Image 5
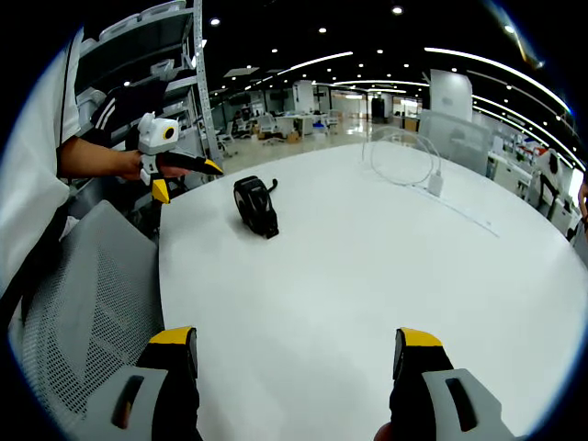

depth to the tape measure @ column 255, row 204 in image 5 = 0.294 m
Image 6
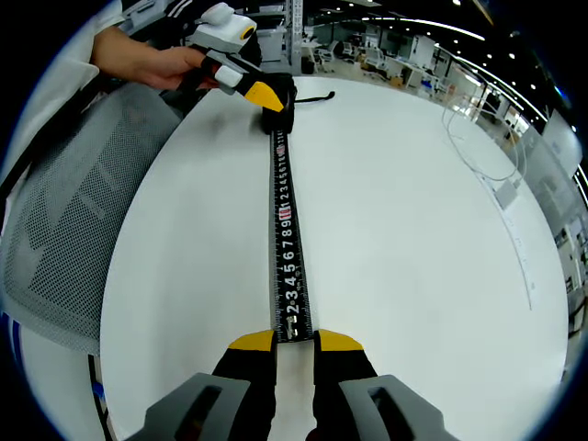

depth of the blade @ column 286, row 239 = 0.155 m
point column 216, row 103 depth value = 0.340 m
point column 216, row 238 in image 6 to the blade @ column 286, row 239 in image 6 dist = 0.065 m
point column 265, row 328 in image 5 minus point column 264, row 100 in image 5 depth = -4.514 m
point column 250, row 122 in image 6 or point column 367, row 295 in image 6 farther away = point column 250, row 122 in image 6
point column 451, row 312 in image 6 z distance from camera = 0.132 m
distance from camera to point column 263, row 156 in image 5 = 3.518 m
